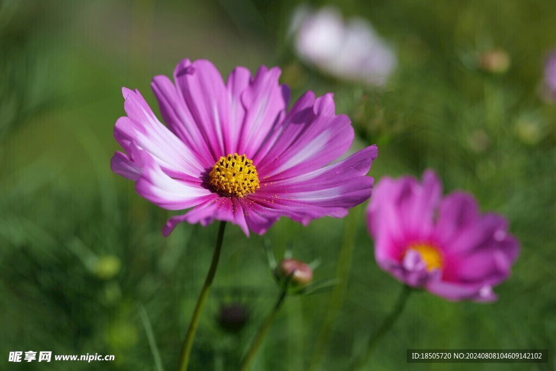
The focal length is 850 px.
**Question:** Could you tell me whether the flower disc florets at x=234, y=176 would fit into a gap 2.6 cm wide?
Options: Yes | No
**Answer:** Yes

**Question:** Let me know the length of the flower bud at x=295, y=272. I need it in cm.
**Answer:** 1.0 cm

**Question:** Actual length of the blurred white flower at x=342, y=45, please.
Options: 6.5 cm | 14.3 cm | 1.4 cm | 3.0 cm
**Answer:** 6.5 cm

